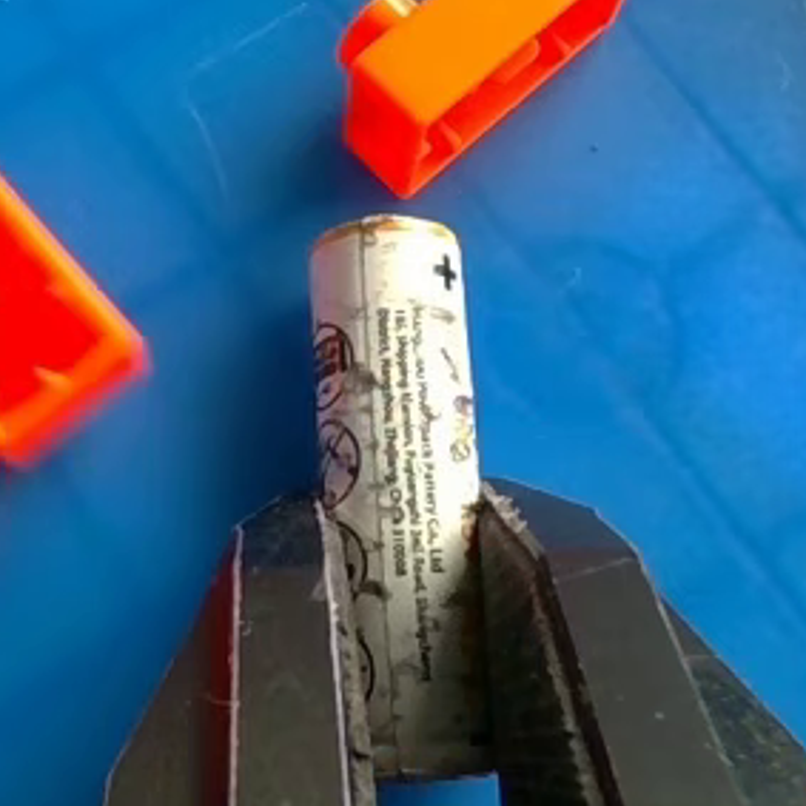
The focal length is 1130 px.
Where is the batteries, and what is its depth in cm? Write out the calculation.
Pixel: (388, 414)
Edges: (387, 217), (414, 775)
Size in the image = sqrt((414 - 387)**2 + (775 - 217)**2) = 559 px
Real size ~ 4.8 cm
Depth = focal length * real size / size in the image = 1130 * 4.8 / 559 = 9.7 cm
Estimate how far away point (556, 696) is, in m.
0.07
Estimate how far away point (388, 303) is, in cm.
9.9
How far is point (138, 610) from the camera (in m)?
0.11
